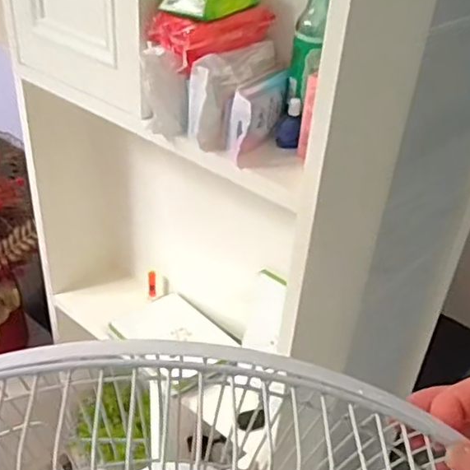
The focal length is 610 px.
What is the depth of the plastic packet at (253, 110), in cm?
71.7
